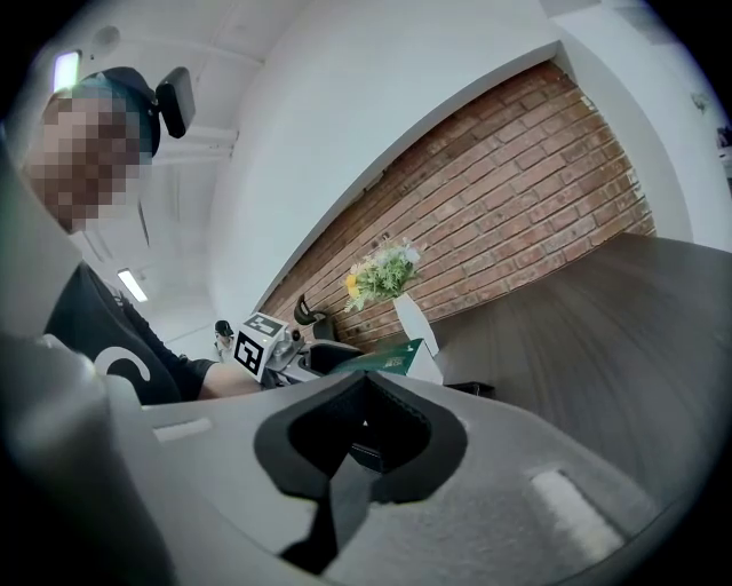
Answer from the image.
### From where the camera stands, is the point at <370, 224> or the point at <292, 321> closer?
the point at <370, 224>

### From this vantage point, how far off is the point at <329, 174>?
65.5 cm

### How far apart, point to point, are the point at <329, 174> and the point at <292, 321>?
121.0 cm

